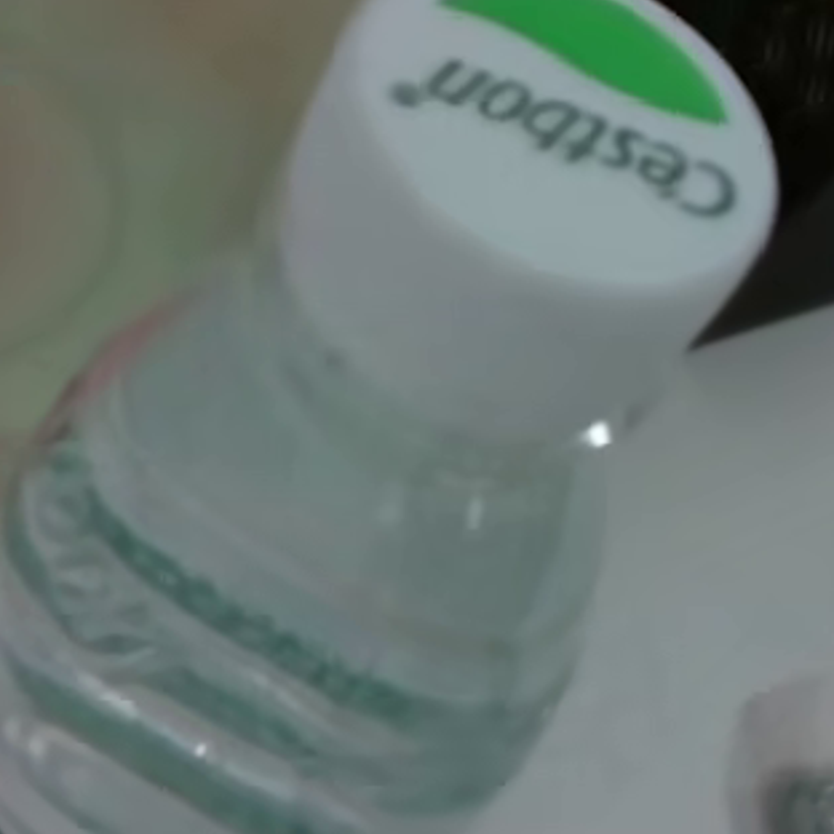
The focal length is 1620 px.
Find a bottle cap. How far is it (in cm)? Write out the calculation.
Position in the image: (533, 188)
Opposite edges: (329, 69), (710, 323)
Size in the image = sqrt((710 - 329)^2 + (323 - 69)^2) = 458 px
Physical size ≈ 3.0 cm
Distance from the camera = focal length * physical size / size in the image = 1620 * 3.0 / 458 = 10.6 cm
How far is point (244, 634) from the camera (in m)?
0.133
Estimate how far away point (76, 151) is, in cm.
32.9
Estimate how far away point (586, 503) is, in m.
0.311
